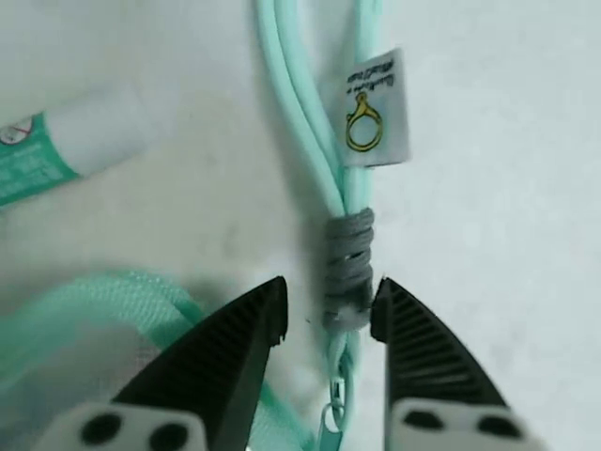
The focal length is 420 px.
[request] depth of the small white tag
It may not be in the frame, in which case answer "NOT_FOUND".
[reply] 13 cm
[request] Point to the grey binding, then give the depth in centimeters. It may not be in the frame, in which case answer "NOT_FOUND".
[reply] column 350, row 249, 14 cm
